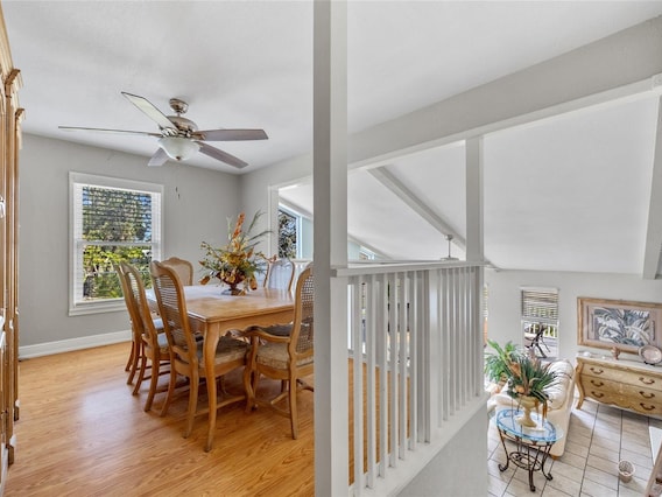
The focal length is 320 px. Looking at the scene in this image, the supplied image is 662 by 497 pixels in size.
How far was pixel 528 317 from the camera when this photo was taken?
586cm

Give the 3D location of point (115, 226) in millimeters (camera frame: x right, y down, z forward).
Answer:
(-2710, -272, 4045)

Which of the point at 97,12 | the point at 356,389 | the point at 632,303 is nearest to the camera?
the point at 356,389

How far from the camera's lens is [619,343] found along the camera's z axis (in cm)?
507

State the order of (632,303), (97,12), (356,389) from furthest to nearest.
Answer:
1. (632,303)
2. (97,12)
3. (356,389)

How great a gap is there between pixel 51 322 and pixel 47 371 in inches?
30.8

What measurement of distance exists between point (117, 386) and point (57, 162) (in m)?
2.65

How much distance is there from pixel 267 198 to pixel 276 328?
2.42 metres

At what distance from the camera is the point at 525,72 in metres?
2.27

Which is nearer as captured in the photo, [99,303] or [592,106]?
[592,106]

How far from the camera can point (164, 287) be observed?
6.61 feet

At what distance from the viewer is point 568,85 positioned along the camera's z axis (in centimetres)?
210

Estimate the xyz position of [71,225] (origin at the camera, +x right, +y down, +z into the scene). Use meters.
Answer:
(-3.00, -0.26, 3.71)

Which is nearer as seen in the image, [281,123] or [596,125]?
[596,125]

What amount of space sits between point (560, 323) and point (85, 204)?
730 cm

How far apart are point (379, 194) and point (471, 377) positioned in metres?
2.82

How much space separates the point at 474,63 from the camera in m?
2.19

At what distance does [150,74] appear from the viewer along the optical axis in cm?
226

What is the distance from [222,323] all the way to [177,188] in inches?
129

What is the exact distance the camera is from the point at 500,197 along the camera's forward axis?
368 cm

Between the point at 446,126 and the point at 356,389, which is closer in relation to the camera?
the point at 356,389

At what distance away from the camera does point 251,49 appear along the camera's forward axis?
6.57ft

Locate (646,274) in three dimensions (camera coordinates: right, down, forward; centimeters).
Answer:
(422, 35, 436)
